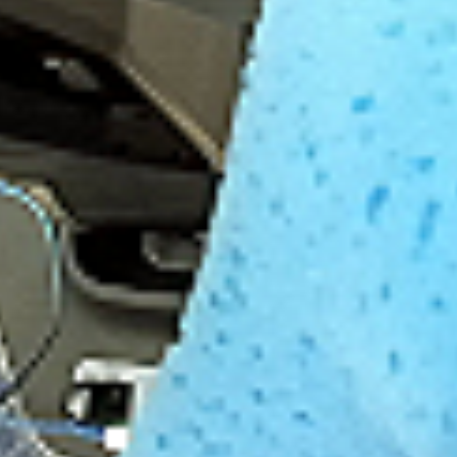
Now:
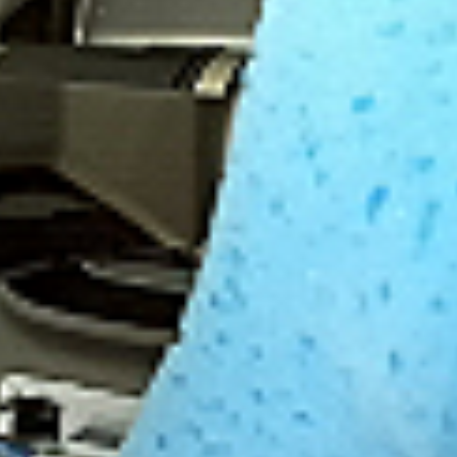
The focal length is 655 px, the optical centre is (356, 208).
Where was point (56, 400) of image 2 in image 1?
[127, 382]
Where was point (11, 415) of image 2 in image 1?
[85, 396]
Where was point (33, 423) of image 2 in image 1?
[106, 403]
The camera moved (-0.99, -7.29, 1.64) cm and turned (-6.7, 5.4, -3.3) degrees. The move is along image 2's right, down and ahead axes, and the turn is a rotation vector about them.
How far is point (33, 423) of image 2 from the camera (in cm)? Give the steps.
Same point in image 1: (106, 403)
Lens distortion: small
With the camera's turn undone = (106, 403) rotated by (6.7, -5.4, 3.3) degrees = (31, 312)
Shift in y = 312 - 423 = -111 px
Pixels from centre = 312 - 208 = 104 px
Depth = (focal length × move down - pixels from centre × move ahead) / shift = (655 × (-7.29) - 104 × 1.64) / (-111) = (-4774.95 - 170.56) / (-111) = -4945.51 / (-111) = 44.6 cm
